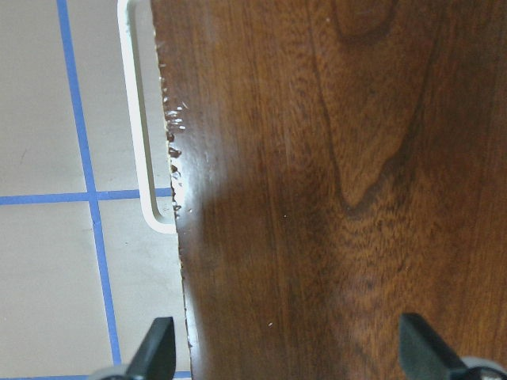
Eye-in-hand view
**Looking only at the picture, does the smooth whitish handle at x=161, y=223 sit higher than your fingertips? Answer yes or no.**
Yes.

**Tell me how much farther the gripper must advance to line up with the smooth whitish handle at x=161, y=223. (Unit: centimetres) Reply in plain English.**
The axial distance from the jaws to the smooth whitish handle at x=161, y=223 is 10 centimetres.

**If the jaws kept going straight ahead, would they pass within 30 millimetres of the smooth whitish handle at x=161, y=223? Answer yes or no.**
no

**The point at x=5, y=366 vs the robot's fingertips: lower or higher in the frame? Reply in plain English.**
In the frame, the point at x=5, y=366 appears lower than the robot's fingertips.

